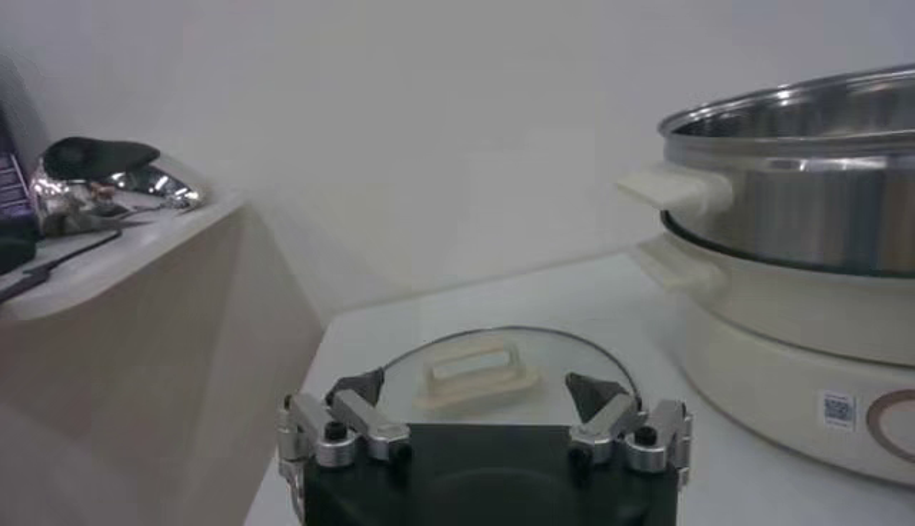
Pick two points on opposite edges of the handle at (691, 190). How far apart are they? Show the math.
Actual span: about 7.9 cm
Opposite edges: (621, 179), (733, 198)
Span in the image = sqrt((733 - 621)^2 + (198 - 179)^2) = 114 px
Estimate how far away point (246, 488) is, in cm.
83.3
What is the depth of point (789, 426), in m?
0.313
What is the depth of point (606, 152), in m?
0.644
